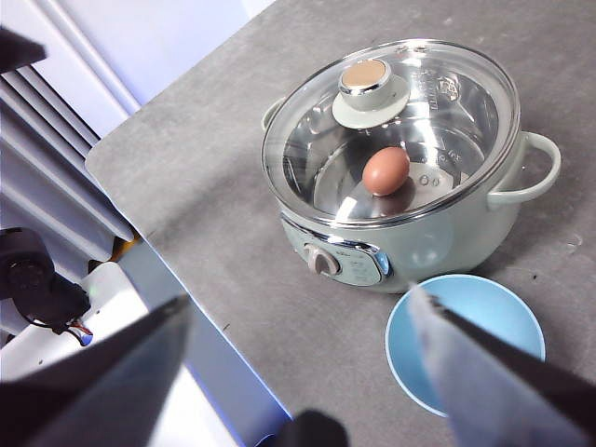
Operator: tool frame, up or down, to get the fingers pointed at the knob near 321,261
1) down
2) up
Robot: 1
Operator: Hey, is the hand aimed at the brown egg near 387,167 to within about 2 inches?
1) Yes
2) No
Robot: 2
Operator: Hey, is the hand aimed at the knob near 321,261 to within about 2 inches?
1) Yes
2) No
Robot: 2
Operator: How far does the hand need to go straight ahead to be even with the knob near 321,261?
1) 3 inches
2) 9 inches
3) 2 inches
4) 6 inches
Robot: 2
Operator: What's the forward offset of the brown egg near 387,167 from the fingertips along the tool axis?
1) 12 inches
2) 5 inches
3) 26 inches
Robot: 1
